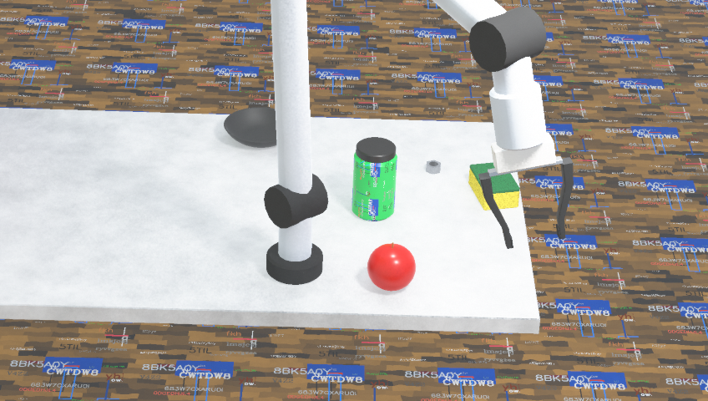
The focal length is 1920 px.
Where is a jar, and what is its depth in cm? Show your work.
Pixel: (374, 179)
Endpoints: (372, 221), (376, 137)
Size in pixels = √((376 - 372)² + (221 - 137)²) = 84 px
Actual size ≈ 14.4 cm
Distance = focal length · actual size / size in pixels = 1920 · 14.4 / 84 = 329.1 cm
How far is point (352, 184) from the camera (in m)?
3.323
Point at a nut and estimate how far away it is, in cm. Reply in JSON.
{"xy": [433, 167], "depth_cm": 346.6}
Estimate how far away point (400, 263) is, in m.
3.096
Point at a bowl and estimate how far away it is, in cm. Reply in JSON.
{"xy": [253, 127], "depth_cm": 358.9}
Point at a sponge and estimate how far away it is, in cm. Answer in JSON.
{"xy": [500, 185], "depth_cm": 336.9}
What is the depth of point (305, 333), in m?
4.425
